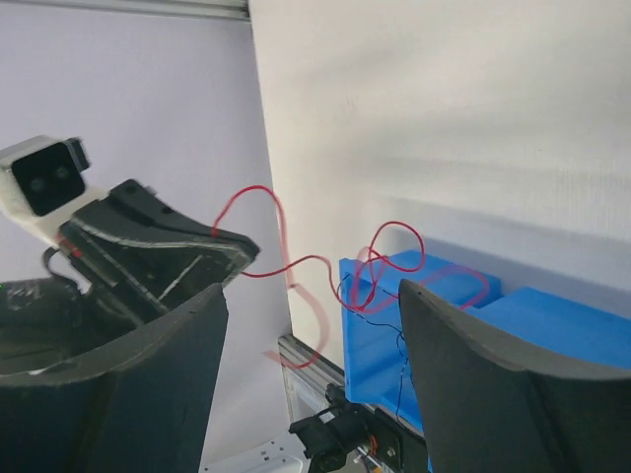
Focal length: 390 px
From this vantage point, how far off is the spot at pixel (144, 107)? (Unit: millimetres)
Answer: 695
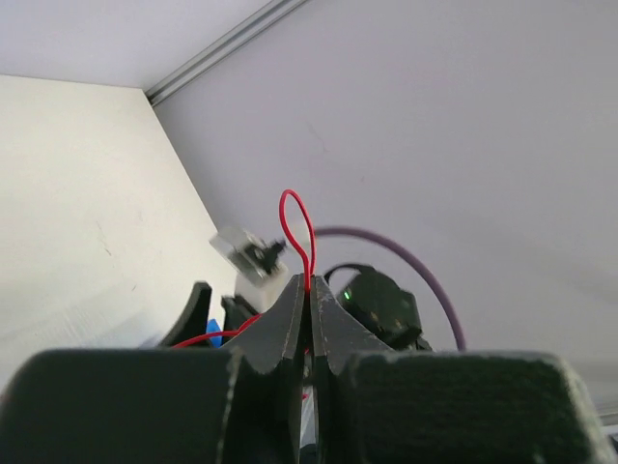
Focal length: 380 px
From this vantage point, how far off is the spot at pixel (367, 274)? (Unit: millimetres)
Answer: 307
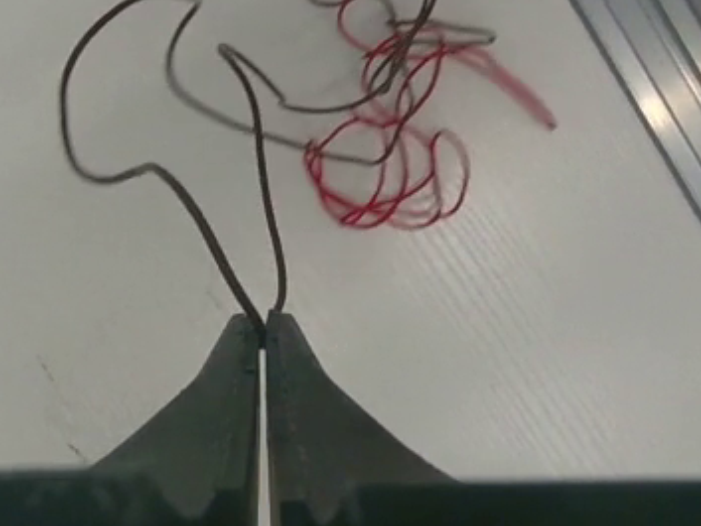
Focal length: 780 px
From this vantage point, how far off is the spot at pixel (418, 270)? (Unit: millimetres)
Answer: 345
